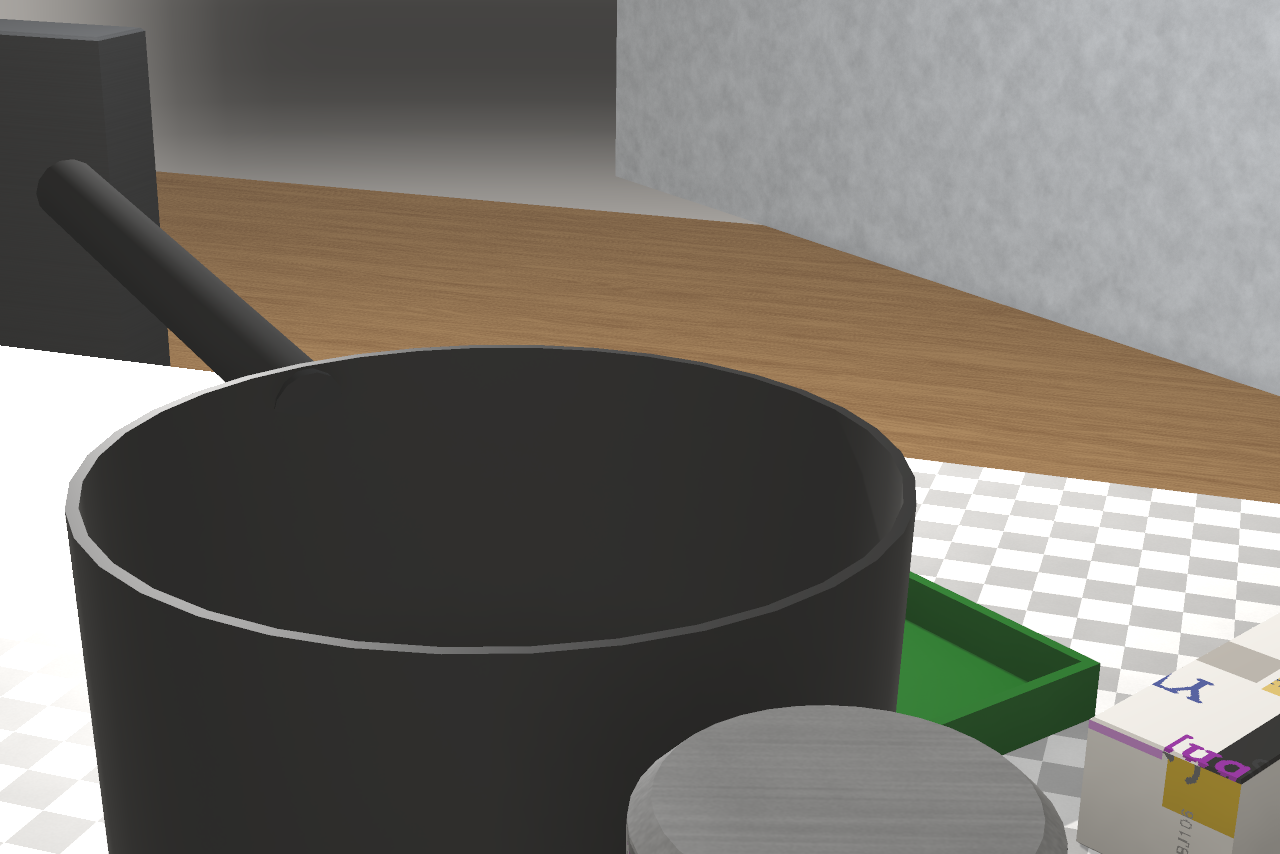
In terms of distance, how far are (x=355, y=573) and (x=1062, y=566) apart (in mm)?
275

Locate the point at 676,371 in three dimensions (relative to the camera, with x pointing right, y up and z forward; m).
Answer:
(0.010, 0.016, 0.523)

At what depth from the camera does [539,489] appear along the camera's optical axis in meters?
0.55

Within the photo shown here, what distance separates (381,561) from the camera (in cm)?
54.3

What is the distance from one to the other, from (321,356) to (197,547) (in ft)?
11.80

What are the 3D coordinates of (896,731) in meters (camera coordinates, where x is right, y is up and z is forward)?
(0.046, -0.055, 0.332)

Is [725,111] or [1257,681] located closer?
[1257,681]

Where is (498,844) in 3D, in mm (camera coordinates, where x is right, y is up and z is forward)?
(-28, -83, 363)

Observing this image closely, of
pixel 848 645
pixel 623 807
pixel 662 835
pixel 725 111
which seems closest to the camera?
pixel 662 835

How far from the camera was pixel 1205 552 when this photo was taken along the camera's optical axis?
68.9cm

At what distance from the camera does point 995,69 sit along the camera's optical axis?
4401mm

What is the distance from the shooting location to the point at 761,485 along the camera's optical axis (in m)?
0.52

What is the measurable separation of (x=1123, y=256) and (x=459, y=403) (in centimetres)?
383.0

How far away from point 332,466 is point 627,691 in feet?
0.64

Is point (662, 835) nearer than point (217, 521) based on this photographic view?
Yes

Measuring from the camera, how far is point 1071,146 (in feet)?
13.92

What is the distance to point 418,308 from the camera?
441.3 cm

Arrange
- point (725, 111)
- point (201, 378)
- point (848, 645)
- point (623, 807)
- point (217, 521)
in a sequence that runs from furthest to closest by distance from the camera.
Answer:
point (725, 111) → point (201, 378) → point (217, 521) → point (848, 645) → point (623, 807)

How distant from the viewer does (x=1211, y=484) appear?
3.38 m

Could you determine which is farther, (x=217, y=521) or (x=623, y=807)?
(x=217, y=521)

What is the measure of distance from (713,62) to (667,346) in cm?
149.2

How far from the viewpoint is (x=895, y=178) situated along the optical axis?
477.0cm
